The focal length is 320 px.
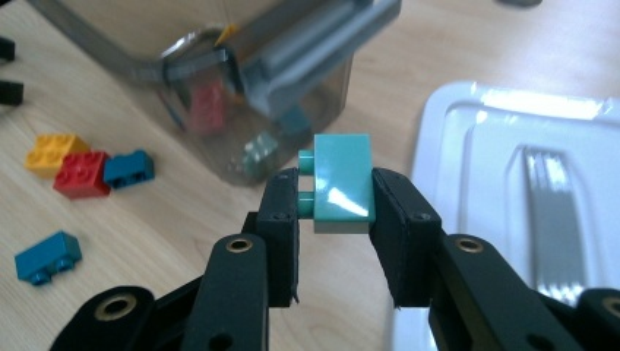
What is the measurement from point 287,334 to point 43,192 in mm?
226

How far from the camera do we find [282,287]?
7.8cm

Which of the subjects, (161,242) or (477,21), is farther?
(477,21)

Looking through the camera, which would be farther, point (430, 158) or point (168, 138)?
point (168, 138)

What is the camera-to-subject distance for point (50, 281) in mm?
213

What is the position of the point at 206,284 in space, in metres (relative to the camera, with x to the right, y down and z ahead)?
(-0.018, 0.020, 0.057)

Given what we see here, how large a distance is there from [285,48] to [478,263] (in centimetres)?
11.8

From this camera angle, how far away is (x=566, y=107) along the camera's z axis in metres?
0.244

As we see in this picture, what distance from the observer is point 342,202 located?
0.091m

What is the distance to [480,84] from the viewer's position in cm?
27.4

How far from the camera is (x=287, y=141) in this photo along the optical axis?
0.220m

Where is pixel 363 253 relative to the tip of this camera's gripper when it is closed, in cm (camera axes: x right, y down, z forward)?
(2.7, 4.2, 9.4)

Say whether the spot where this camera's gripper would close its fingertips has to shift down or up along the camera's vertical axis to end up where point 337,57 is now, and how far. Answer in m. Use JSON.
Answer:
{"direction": "up", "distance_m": 0.061}

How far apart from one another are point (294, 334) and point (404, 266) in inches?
5.31

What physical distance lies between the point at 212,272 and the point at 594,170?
0.881 feet

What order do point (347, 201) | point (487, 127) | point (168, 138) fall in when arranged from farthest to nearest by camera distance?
point (168, 138)
point (487, 127)
point (347, 201)

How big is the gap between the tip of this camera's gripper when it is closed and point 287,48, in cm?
7.5

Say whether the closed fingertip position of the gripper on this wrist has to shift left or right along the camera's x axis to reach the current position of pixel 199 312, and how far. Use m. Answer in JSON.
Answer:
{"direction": "left", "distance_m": 0.027}

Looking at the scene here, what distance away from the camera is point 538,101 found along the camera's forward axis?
9.80 inches

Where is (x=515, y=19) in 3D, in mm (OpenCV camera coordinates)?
(208, -157, 316)

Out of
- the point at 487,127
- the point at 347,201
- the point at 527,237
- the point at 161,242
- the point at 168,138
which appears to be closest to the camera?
the point at 347,201

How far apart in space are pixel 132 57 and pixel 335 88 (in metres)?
0.137

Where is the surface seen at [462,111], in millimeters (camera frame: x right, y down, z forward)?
(123, -52, 253)

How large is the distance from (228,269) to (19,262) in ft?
0.752

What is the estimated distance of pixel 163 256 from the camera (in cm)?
21.6

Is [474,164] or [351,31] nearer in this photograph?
[351,31]

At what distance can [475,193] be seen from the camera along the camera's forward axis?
216 mm
